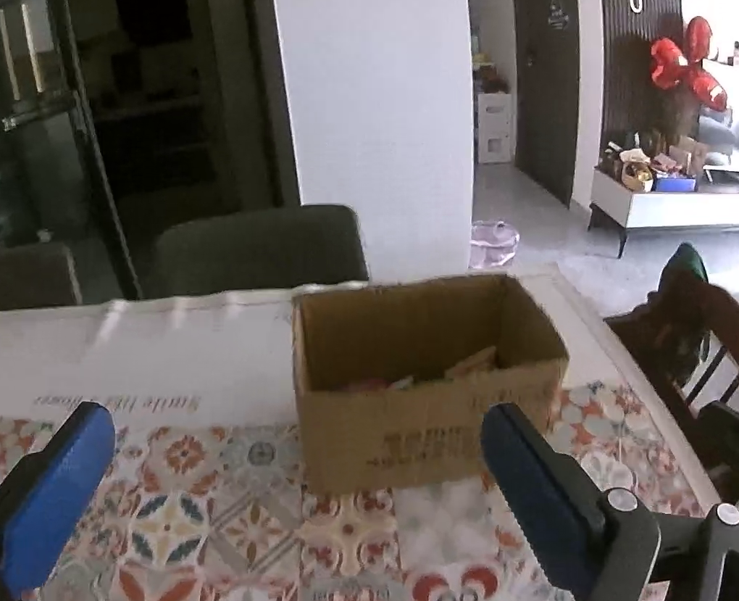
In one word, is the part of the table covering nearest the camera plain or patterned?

Patterned

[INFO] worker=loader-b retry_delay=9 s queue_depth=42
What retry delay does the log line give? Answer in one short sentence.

The retry delay is 9 s.

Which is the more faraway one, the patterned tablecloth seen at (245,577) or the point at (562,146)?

The point at (562,146)

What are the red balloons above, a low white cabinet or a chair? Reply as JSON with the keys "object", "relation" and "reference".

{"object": "red balloons", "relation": "above", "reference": "low white cabinet"}

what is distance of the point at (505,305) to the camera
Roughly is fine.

19 inches

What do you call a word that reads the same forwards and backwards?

A palindrome

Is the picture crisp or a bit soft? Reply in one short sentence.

The picture is a bit soft and grainy.

